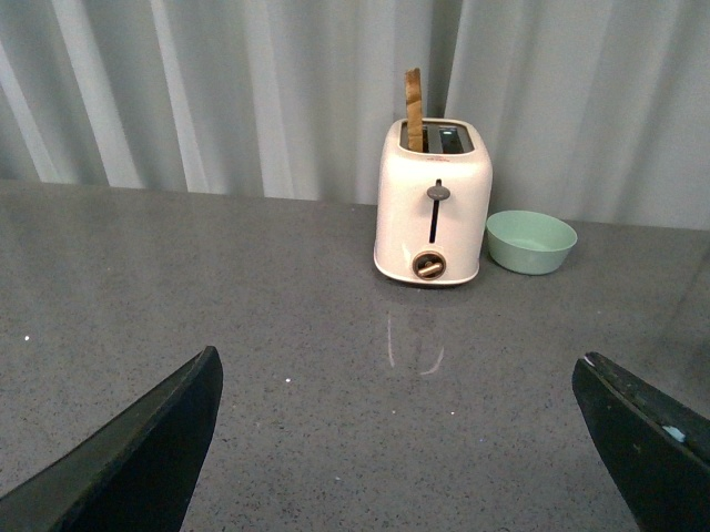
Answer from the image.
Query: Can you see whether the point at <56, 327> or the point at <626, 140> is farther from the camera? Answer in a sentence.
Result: Of the point at <56, 327> and the point at <626, 140>, the one farther from the camera is the point at <626, 140>.
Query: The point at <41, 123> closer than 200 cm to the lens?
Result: Yes.
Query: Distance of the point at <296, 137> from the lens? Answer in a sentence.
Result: The depth at the point at <296, 137> is 73.4 cm.
